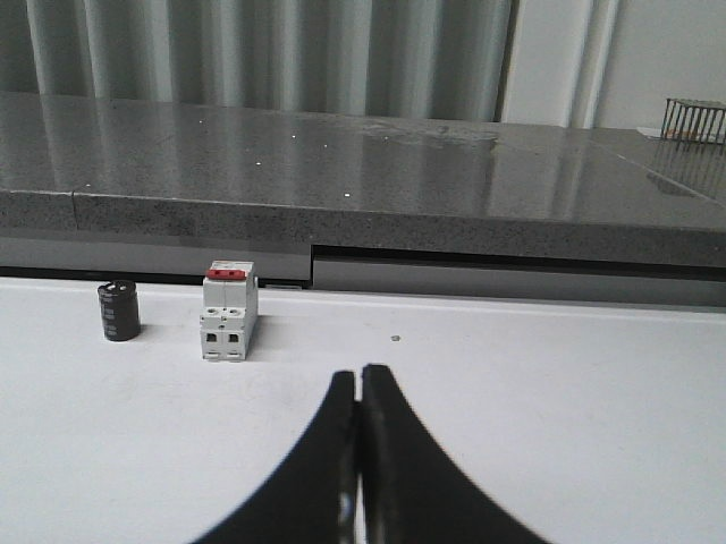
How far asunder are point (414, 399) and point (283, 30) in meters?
0.803

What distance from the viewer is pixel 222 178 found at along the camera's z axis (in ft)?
2.033

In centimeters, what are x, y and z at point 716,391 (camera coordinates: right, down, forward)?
(29.7, 11.0, 46.8)

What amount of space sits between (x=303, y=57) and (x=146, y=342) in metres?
0.718

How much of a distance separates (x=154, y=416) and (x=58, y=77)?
2.951 feet

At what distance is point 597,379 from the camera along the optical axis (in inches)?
18.68

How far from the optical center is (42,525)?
313 millimetres

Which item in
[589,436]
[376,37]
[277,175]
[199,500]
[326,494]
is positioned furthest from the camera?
[376,37]

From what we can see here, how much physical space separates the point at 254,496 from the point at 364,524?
0.114 ft

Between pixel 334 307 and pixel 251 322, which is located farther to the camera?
pixel 334 307

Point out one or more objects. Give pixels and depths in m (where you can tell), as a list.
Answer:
- breaker (228, 312): 0.456 m
- grey ledge (454, 170)

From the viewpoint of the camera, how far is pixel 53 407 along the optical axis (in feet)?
1.330

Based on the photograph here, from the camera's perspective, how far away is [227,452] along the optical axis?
0.373 metres

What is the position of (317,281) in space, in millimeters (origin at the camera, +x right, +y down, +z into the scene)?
(-45, 24, 600)

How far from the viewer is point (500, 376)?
47.0 centimetres

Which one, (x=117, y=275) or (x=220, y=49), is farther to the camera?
(x=220, y=49)

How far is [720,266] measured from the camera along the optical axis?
60.0 centimetres

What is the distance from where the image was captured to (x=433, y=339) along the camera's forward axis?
0.518 metres
